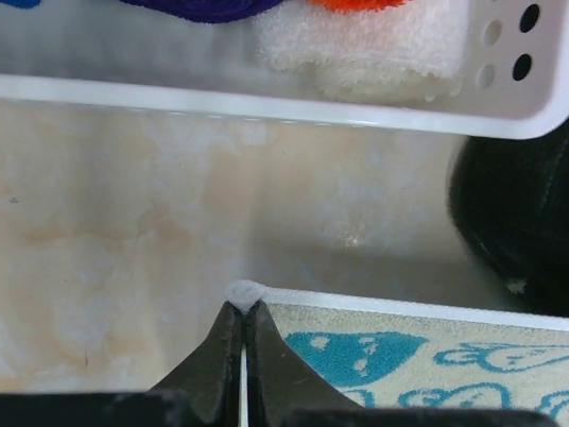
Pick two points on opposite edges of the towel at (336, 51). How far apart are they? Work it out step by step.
True size ≈ 6.8 cm
Endpoints: (260, 51), (465, 51)
Apparent size = 465 - 260 = 205 px
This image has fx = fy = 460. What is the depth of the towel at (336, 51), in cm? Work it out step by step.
Depth = focal length * true size / apparent size = 460 * 6.8 / 205 = 15.3 cm
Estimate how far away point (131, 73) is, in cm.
18.9
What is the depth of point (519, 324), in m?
0.170
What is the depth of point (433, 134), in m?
0.216
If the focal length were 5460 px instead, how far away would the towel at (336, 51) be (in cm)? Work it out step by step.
Depth = focal length * true size / apparent size = 5460 * 6.8 / 205 = 181.1 cm
